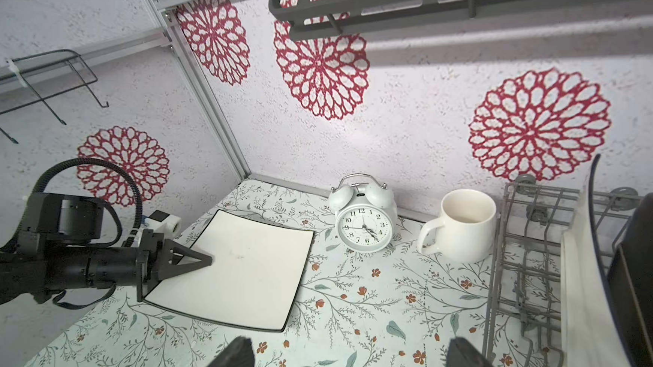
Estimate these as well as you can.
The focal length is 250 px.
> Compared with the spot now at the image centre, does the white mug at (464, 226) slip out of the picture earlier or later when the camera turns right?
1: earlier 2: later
2
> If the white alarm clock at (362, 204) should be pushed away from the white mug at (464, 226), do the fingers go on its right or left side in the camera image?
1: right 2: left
1
